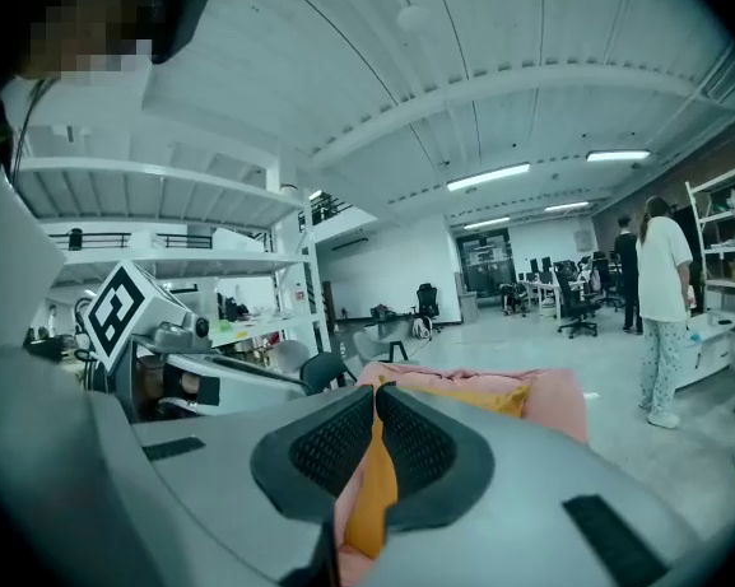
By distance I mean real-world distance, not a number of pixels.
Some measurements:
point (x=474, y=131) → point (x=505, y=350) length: 3.05 m.
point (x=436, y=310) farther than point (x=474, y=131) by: 2.41 m.
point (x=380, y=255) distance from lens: 5.05 m.
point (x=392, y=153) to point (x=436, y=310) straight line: 3.23 m.
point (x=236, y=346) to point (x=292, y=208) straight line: 3.23 m.
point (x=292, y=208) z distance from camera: 1.36 m.
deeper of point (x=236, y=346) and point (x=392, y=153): Point (x=236, y=346).
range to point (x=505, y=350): 2.41 m.
